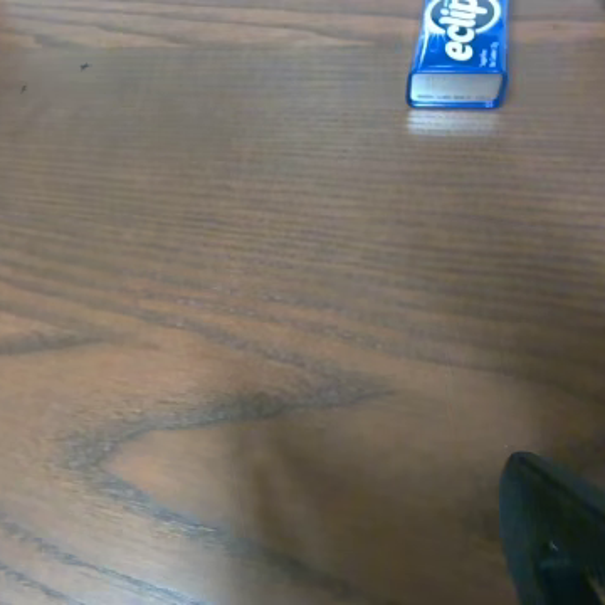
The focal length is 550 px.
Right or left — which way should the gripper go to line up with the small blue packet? Right.
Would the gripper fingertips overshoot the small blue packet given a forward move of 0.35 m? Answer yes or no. Yes.
